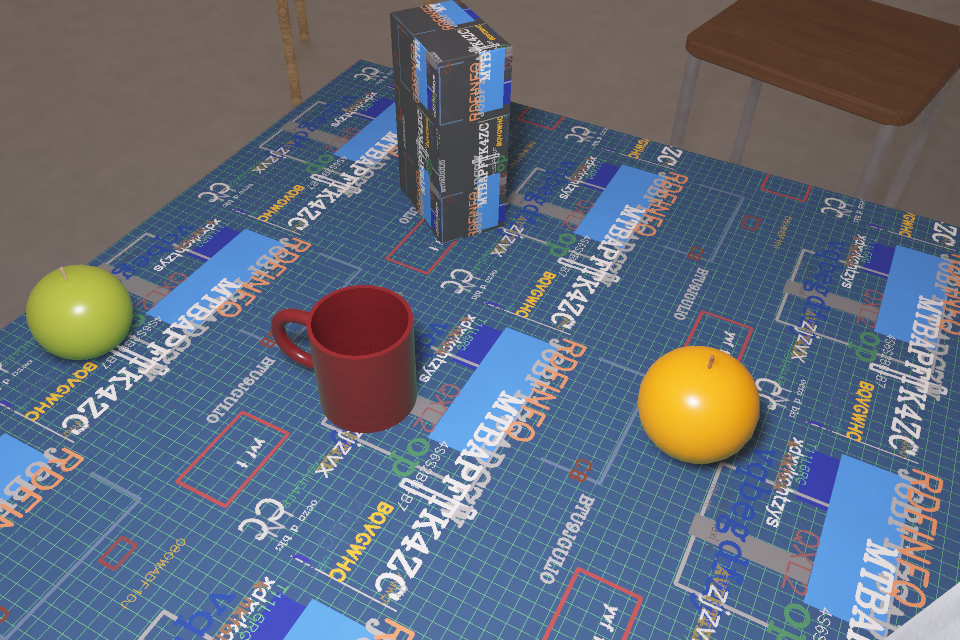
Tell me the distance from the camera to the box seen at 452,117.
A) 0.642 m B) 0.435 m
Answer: A) 0.642 m
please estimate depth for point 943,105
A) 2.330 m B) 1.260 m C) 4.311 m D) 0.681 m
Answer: A) 2.330 m
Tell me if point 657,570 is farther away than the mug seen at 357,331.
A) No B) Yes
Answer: A) No
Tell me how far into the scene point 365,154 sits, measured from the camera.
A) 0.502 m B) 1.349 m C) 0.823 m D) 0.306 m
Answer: C) 0.823 m
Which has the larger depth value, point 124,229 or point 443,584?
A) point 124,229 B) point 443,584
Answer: A) point 124,229
